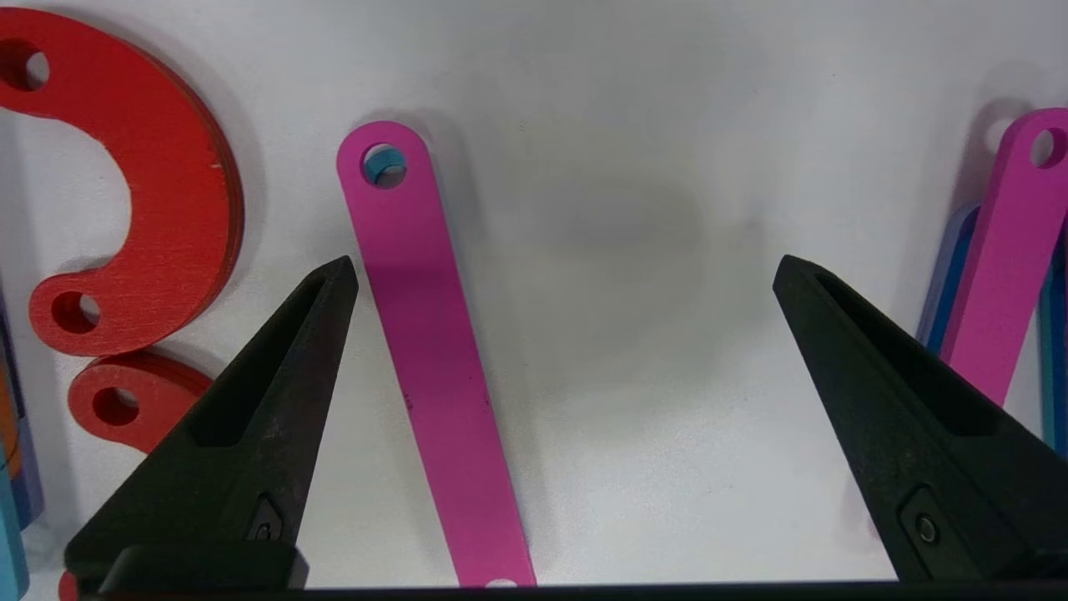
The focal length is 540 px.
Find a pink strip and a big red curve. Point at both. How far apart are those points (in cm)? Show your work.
Pink strip: at (430, 334), depth ≈ 12.7 cm
Big red curve: at (179, 192), depth ≈ 11.4 cm
Difference across the image ≈ 6.0 cm
Depth difference = 12.7 - 11.4 = 1.3 cm
Total distance = √(difference across the image² + depth difference²) = √(6.0² + 1.3²) = 6.1 cm
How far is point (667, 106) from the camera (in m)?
0.13
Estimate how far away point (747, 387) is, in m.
0.15
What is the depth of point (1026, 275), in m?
0.14
